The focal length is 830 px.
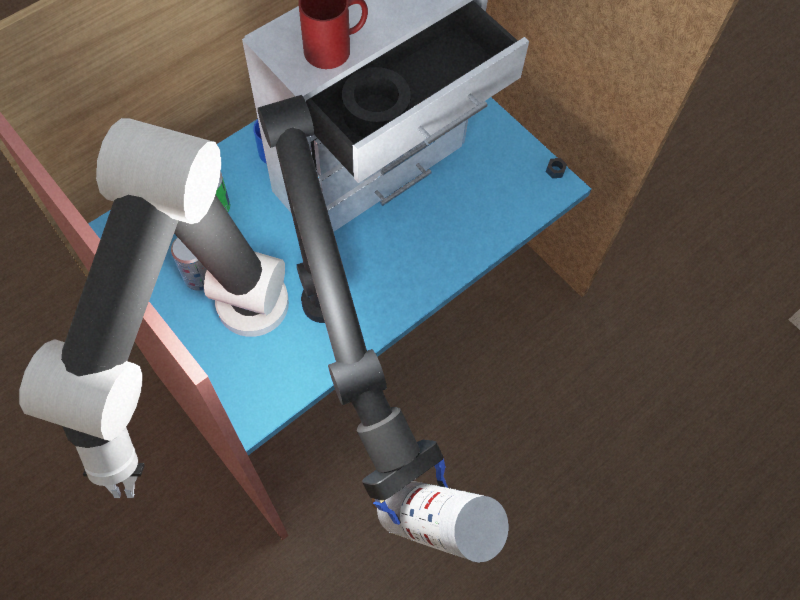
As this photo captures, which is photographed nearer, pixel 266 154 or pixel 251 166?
pixel 266 154

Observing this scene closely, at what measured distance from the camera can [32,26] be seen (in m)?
1.55

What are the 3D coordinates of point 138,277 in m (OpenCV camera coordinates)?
(-0.333, -0.029, 1.059)

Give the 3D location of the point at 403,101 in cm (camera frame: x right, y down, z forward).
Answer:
(0.6, -33.2, 139.1)

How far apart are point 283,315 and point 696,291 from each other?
1511 millimetres

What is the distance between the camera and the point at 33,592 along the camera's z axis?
2158mm

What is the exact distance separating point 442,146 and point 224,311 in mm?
570

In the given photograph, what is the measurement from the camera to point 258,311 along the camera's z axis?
60.23 inches

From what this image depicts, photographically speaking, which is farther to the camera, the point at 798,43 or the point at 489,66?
the point at 798,43

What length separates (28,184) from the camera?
1.83 metres

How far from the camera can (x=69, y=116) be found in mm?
1770

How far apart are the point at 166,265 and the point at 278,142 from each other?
544 mm

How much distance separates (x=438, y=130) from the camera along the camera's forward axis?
4.488 ft

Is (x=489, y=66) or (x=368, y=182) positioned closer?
(x=489, y=66)

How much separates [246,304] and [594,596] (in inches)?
51.07

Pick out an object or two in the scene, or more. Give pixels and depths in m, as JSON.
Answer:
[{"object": "nut", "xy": [556, 172], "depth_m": 1.787}]

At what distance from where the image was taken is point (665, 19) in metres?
1.64

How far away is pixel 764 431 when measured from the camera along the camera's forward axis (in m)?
2.40
